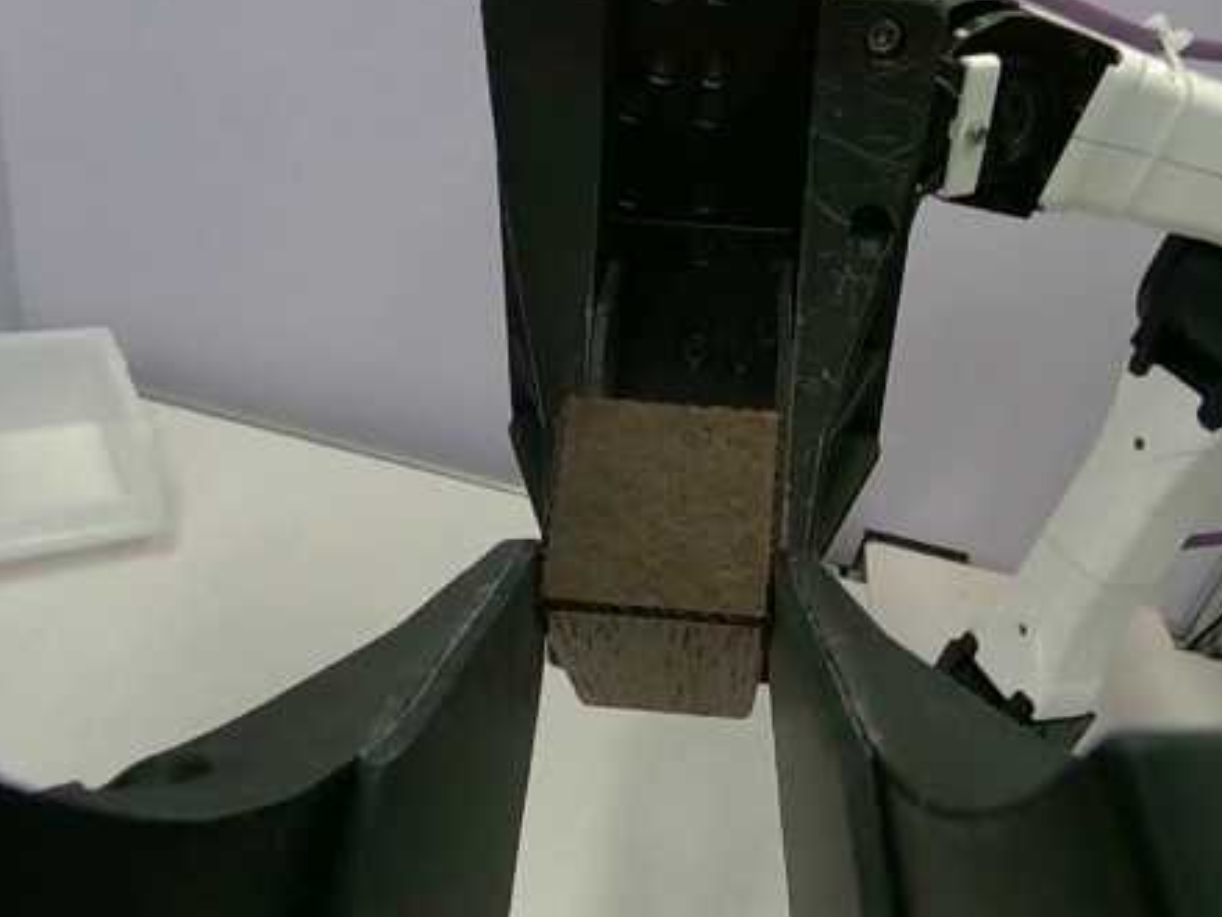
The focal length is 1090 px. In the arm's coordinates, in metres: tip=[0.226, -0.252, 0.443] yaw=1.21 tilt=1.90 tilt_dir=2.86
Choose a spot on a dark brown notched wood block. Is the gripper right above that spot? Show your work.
Dark brown notched wood block: pixel (662, 518)
Going straight down, the gripper lands at: (657, 568)
Gap right in the picture: about -0.001 m
Gap up in the picture: about -0.008 m (measured parallel to the ground, though from here the point appears above the landing spot)
Picture right, in the arm's axes = (cos(yaw), sin(yaw)) = (cos(1.21), sin(1.21)) = (0.353, 0.936)
Picture up, in the arm's axes = (-sin(yaw), cos(yaw)) = (-0.936, 0.353)
Move = gap right * picture right + gap up * picture up = -0.001 * (0.353, 0.936) + (-0.008) * (-0.936, 0.353) = (0.007, -0.004) m
Goal = tip + move = (0.226, -0.252) + (0.007, -0.004) = (0.233, -0.256) m
Distance to move = sqrt(0.007^2 + (-0.004)^2) = 0.008 m
Lined up (within 0.02 m)? 0.008 < 0.02, so yes
